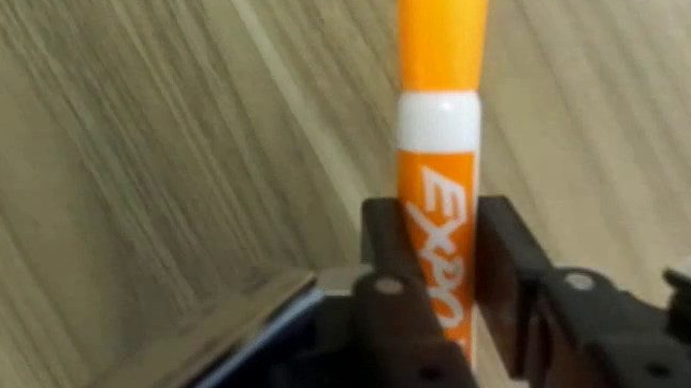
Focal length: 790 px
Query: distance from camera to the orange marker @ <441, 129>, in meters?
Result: 0.165 meters
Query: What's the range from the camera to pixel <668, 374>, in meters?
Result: 0.100 meters
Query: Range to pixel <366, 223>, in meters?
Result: 0.163 meters
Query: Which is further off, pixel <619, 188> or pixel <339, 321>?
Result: pixel <619, 188>
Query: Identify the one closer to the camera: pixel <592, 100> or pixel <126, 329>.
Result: pixel <592, 100>
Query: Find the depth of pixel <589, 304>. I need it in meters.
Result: 0.126 meters
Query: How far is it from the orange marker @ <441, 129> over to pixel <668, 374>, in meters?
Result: 0.077 meters
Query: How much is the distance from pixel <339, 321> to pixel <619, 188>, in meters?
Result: 0.151 meters
